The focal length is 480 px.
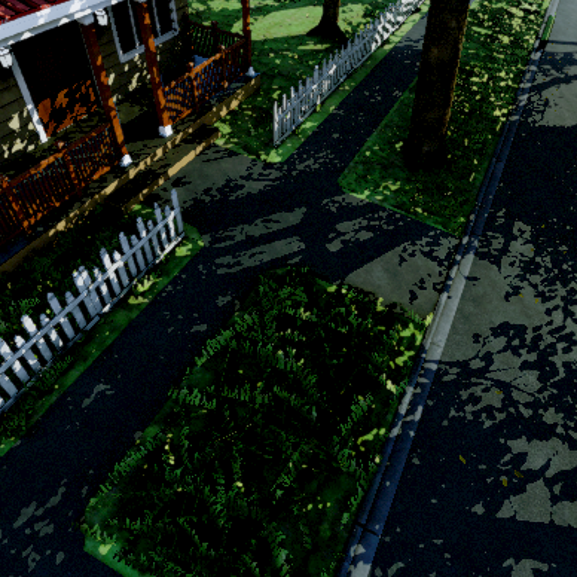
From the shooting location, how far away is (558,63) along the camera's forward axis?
549 inches

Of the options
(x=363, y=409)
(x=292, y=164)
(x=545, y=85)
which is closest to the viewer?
(x=363, y=409)

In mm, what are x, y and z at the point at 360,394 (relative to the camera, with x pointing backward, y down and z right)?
(-6779, 1441, 1036)

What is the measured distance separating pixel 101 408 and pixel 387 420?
372cm

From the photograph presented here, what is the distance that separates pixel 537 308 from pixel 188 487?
5935 millimetres

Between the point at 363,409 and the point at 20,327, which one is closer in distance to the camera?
the point at 363,409

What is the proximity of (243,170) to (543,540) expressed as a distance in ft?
25.6

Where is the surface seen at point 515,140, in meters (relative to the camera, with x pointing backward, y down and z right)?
(-11.02, -3.69, 5.66)

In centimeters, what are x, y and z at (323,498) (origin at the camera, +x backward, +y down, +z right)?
(-596, 245, 45)

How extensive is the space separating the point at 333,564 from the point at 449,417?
7.80ft

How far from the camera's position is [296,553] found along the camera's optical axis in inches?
221

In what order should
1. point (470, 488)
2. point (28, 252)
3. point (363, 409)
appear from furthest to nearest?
point (28, 252), point (363, 409), point (470, 488)

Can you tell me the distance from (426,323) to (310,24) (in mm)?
11807

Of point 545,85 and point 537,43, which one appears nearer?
point 545,85

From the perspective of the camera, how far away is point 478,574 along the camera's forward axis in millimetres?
5459

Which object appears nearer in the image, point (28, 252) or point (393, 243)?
point (28, 252)

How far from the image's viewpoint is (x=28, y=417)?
6518 millimetres

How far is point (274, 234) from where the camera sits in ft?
28.3

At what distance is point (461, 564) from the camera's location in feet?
18.1

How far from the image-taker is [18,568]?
551 cm

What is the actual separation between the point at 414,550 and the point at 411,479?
759mm

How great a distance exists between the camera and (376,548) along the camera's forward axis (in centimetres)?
567

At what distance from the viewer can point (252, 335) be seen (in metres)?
7.29
